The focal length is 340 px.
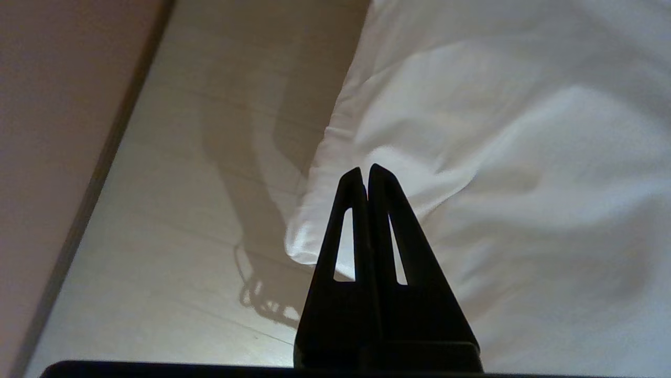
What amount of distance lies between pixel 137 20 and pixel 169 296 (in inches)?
30.52

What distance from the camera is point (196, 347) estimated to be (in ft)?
3.138

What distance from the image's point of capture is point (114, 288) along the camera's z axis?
1002 mm

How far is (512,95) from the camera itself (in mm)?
302

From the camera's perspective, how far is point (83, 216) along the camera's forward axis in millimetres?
1006

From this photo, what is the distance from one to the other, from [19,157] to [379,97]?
2.923 feet

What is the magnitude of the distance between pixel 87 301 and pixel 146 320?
0.199 metres

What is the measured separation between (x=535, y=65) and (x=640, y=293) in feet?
0.722

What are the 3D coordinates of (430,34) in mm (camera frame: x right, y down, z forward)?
(91, -152, 324)

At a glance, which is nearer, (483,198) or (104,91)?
(483,198)

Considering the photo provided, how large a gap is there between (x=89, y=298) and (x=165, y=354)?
293 millimetres

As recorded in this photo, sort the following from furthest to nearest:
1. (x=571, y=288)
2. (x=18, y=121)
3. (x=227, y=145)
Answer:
(x=227, y=145) > (x=18, y=121) > (x=571, y=288)

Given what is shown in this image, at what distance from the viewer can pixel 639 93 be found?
12.01 inches

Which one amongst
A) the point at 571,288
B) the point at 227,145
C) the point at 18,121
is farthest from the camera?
the point at 227,145

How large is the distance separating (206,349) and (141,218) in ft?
1.405

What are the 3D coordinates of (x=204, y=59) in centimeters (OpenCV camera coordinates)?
(-38.5, -39.5, 100.0)

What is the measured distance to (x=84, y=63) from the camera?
840mm

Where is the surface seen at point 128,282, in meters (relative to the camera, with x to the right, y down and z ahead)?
(-0.609, 0.265, 0.998)

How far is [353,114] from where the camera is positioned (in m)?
0.399

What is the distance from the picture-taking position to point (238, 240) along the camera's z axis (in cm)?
97.5

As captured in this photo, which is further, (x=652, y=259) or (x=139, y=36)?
(x=139, y=36)

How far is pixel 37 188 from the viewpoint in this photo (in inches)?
33.64

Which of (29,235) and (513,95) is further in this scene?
(29,235)
